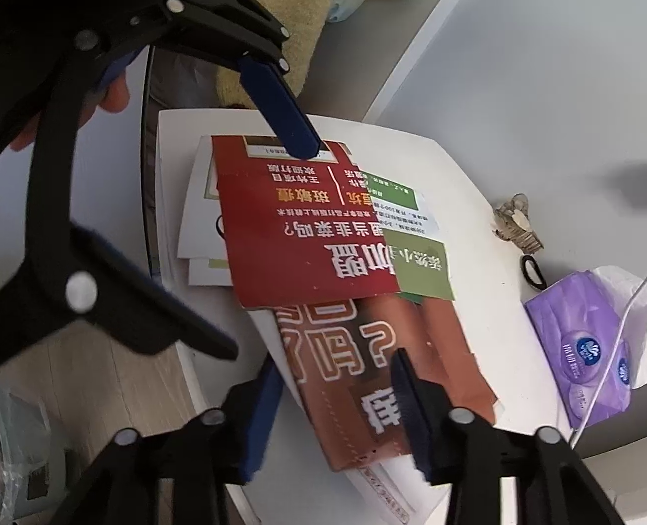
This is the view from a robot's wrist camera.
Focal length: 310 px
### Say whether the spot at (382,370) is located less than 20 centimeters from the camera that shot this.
Yes.

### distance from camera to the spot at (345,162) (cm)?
Approximately 20.5 centimeters.

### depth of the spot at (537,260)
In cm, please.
Approximately 29.3 centimeters.

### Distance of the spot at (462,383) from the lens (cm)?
Approximately 15.0 centimeters.

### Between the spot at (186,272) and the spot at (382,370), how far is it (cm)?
Approximately 10.5 centimeters.

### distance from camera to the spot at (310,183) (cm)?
Approximately 17.9 centimeters.

